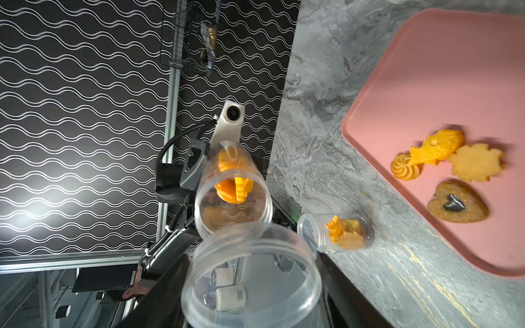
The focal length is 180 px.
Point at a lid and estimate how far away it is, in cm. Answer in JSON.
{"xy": [250, 272], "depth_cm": 8.6}
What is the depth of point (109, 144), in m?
0.597
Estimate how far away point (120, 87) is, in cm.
57.4
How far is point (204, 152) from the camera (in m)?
0.226
